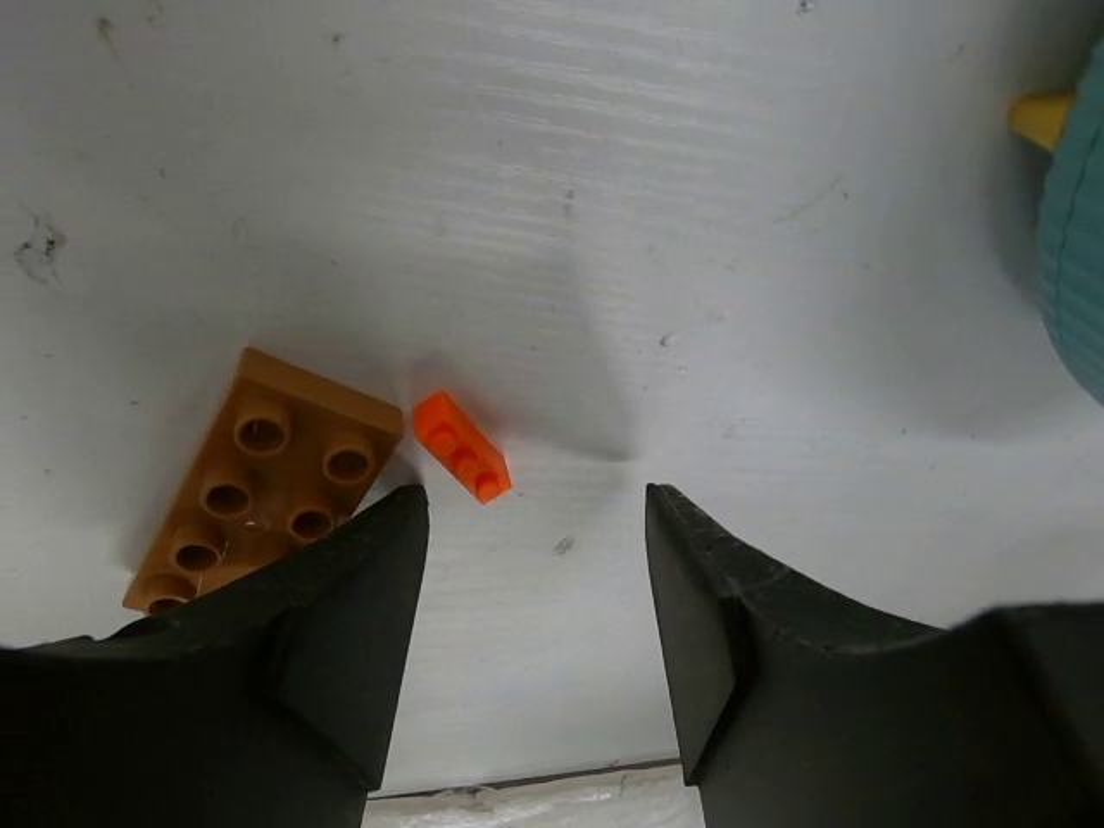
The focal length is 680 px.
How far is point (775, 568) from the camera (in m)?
0.09
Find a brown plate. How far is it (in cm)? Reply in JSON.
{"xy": [261, 475], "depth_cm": 12.6}
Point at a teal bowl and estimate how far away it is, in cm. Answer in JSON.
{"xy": [1078, 242], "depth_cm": 11.5}
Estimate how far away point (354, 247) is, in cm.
11.5
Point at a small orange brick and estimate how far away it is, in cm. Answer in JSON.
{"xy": [463, 445], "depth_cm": 13.4}
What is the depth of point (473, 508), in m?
0.16
